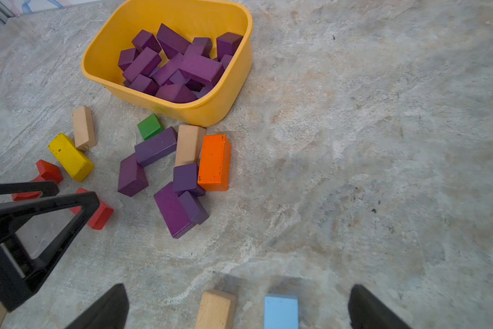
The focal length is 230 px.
In the camera view, does sliding the green block at (149, 126) away from the blue block at (281, 305) mean moving it left or right? left
If the gripper swept sideways toward the green block at (149, 126), which of its sides, right or left, would the gripper reach first, as seen from the camera? right
Taking the top-left corner as the origin, which would have the minimum y pixel coordinate, the blue block at (281, 305) or the green block at (149, 126)? the green block
